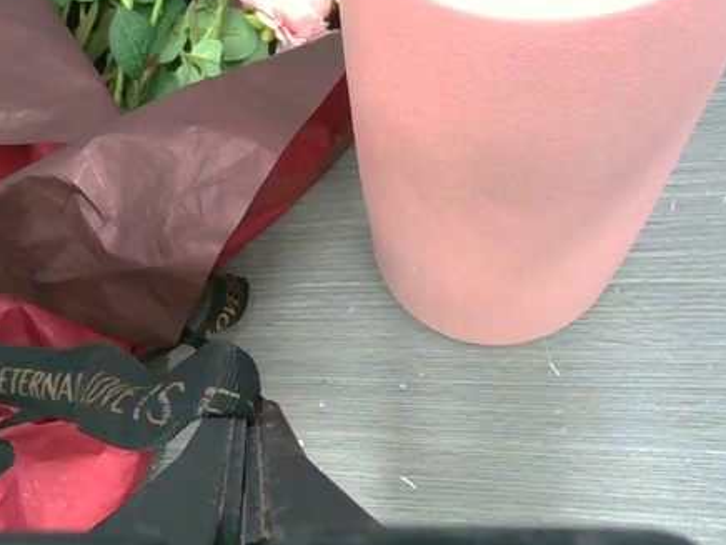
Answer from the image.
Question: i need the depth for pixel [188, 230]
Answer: It's 29.5 cm away.

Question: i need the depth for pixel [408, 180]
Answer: It's 21.8 cm away.

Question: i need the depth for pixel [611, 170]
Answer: It's 19.2 cm away.

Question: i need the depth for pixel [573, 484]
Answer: It's 36.9 cm away.

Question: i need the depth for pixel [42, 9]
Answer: It's 36.0 cm away.

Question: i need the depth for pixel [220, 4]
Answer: It's 38.5 cm away.

